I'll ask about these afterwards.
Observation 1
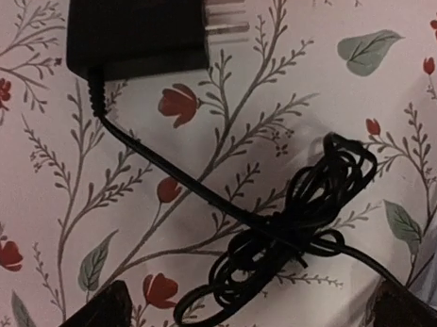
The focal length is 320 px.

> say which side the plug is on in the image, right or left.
left
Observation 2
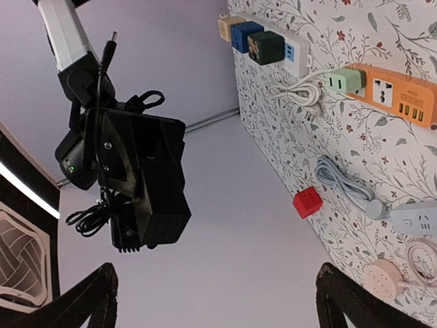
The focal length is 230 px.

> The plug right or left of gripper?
right
